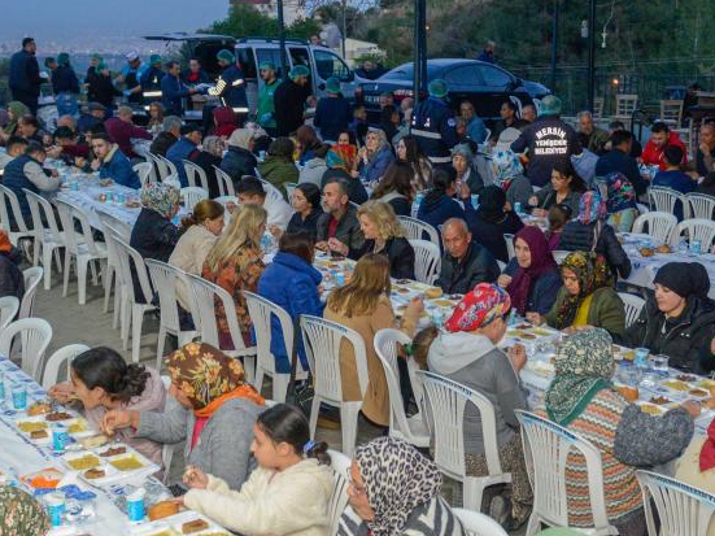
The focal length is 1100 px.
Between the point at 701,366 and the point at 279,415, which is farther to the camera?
the point at 701,366

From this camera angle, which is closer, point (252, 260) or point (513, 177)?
point (252, 260)

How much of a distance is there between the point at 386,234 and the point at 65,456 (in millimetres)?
3464

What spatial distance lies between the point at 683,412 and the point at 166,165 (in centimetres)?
959

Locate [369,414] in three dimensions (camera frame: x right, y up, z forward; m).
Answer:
(0.07, -0.82, 6.19)

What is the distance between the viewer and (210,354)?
449 centimetres

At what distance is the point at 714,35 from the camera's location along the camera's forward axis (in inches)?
1214

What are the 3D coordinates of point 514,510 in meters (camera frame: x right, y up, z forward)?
(0.74, -1.13, 5.13)

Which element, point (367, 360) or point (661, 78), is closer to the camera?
point (367, 360)

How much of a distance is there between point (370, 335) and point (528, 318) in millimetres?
994

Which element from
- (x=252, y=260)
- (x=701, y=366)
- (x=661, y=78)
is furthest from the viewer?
(x=661, y=78)

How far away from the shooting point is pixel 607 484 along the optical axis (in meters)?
4.53

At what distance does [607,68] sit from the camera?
26754mm

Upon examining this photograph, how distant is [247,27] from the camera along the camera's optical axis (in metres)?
38.8

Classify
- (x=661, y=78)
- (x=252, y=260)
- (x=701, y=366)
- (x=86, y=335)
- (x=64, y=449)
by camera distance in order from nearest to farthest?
1. (x=64, y=449)
2. (x=701, y=366)
3. (x=252, y=260)
4. (x=86, y=335)
5. (x=661, y=78)

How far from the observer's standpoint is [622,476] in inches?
178

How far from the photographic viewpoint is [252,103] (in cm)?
2082

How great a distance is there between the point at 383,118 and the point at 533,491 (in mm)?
12722

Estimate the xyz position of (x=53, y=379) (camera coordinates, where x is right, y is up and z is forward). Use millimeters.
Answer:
(-1547, -566, 5766)

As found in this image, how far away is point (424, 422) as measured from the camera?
5774mm

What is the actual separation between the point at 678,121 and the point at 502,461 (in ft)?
58.0

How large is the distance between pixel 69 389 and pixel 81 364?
0.37 metres

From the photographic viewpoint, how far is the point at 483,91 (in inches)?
824
